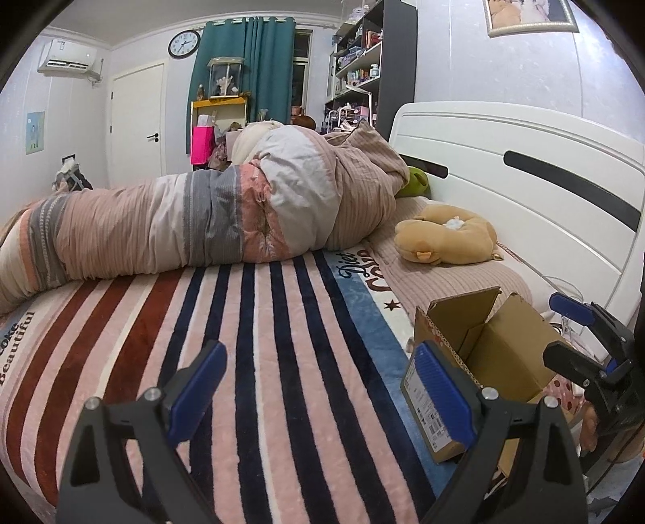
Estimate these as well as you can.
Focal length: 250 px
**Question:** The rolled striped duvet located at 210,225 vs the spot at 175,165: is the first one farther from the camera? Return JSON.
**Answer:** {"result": false}

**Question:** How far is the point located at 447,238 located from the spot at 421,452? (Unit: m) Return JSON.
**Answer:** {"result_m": 0.452}

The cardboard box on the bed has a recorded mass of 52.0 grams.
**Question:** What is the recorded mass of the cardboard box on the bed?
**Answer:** The recorded mass of the cardboard box is 52.0 grams.

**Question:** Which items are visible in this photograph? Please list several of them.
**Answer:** The items in view include a bed, a rolled duvet, a plush toy, an open cardboard box, a wall clock, teal curtains, a bookshelf and an air conditioner.

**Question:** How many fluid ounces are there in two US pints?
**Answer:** There are 32 US fluid ounces in two US pints.

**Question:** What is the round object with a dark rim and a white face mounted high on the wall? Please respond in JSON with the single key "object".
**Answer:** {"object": "wall clock"}

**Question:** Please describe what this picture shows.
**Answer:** The picture shows a bedroom in which gripper jaws are positioned over a striped bed, with bedding rolled up across it and furnishings along the walls behind.

